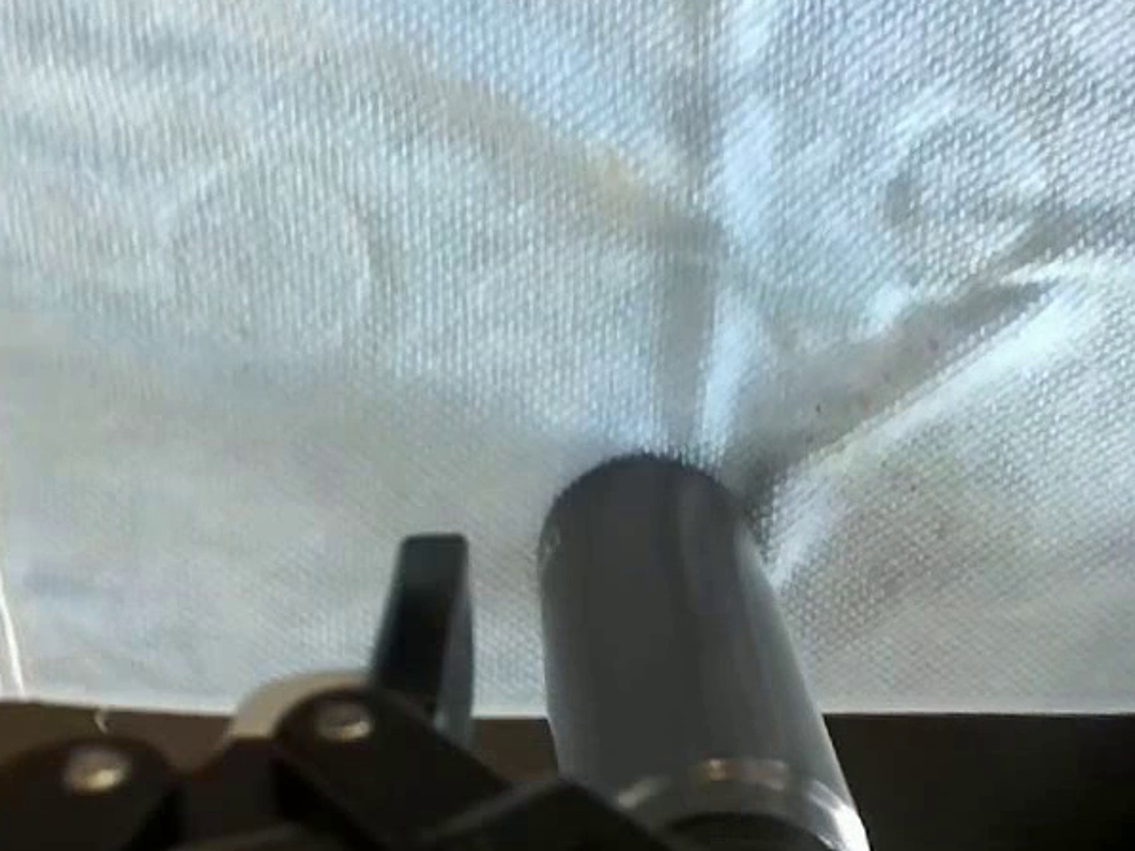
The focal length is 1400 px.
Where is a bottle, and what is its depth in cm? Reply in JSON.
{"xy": [665, 634], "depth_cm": 43.6}
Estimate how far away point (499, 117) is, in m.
0.480
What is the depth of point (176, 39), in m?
0.460
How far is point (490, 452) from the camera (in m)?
0.535
